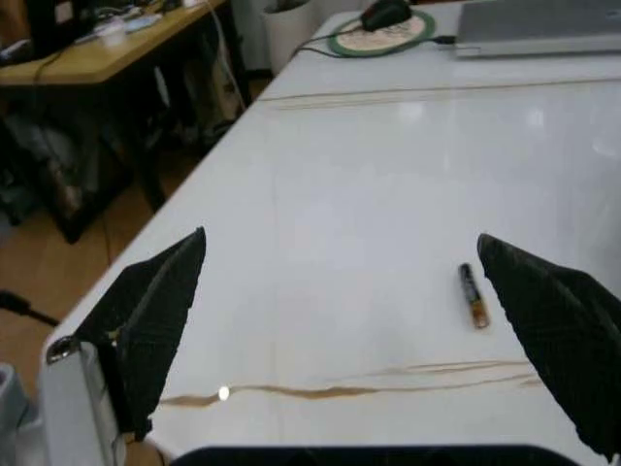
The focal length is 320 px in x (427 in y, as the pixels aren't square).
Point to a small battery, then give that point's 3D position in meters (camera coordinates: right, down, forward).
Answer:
(473, 296), at (0.126, 0.035, 0.237)

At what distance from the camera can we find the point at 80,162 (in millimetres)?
1758

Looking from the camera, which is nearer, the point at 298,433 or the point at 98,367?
the point at 98,367

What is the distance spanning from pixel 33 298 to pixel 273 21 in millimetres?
1839

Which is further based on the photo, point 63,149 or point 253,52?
point 253,52

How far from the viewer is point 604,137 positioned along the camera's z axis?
324 millimetres

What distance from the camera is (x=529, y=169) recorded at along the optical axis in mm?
317

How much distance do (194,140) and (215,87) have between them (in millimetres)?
375

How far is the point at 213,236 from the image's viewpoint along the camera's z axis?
342 mm

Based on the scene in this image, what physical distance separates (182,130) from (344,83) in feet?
5.932

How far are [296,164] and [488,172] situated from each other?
0.712 feet

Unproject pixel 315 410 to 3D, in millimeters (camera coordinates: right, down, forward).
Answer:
(5, 89, 212)

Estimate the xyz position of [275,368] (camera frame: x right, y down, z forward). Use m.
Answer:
(-0.025, 0.075, 0.236)

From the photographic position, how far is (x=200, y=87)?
7.029 ft

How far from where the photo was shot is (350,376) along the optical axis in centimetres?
22.2

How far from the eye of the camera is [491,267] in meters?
0.109

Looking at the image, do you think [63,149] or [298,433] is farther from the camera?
[63,149]

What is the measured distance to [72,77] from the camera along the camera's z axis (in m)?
1.036
